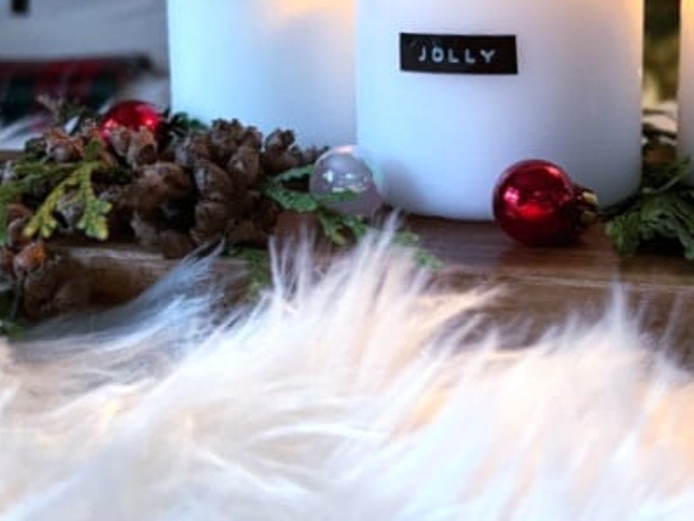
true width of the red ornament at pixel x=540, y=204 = 2 centimeters.
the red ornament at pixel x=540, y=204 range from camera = 42 centimeters.
